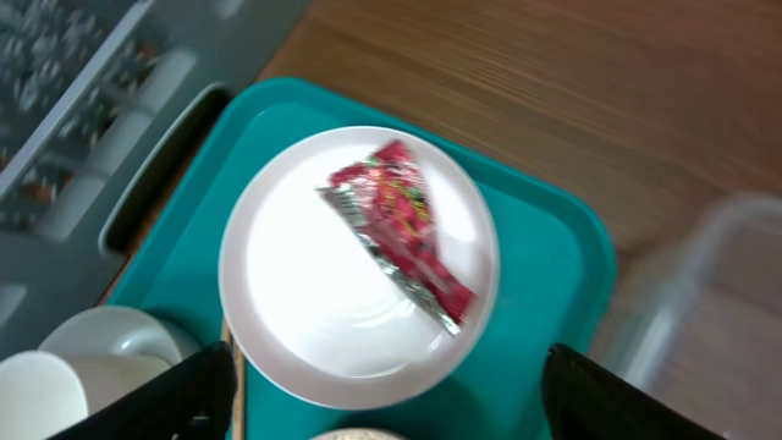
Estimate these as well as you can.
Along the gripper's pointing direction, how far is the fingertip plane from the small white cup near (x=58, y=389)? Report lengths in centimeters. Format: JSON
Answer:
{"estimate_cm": 7.4}
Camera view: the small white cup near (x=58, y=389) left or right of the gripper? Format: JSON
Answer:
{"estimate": "left"}
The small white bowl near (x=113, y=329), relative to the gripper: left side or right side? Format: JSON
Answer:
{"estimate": "left"}
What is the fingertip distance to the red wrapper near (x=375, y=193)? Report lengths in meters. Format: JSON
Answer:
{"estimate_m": 0.185}
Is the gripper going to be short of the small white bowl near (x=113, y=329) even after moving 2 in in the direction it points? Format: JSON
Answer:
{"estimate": true}
